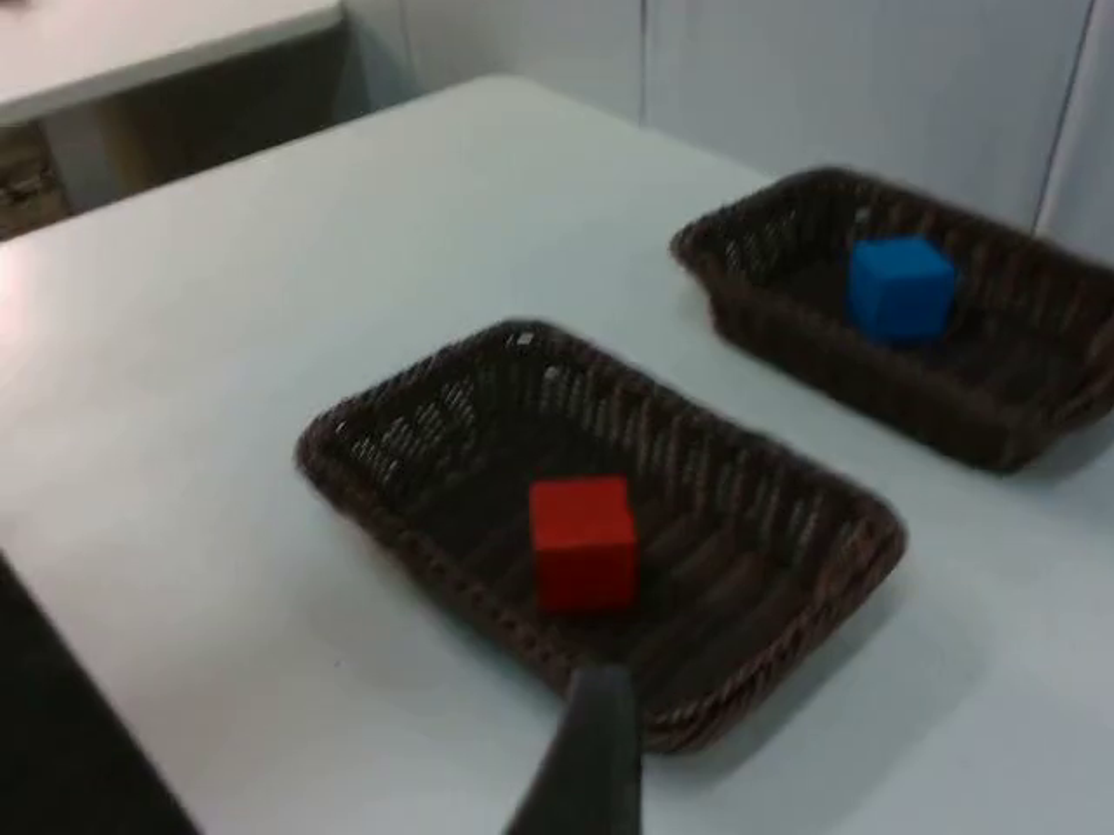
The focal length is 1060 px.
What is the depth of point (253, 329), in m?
0.783
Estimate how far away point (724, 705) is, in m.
0.438
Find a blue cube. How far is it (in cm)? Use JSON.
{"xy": [902, 282], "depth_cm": 67.7}
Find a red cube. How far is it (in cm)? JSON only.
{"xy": [582, 522], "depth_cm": 52.3}
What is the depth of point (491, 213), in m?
0.915
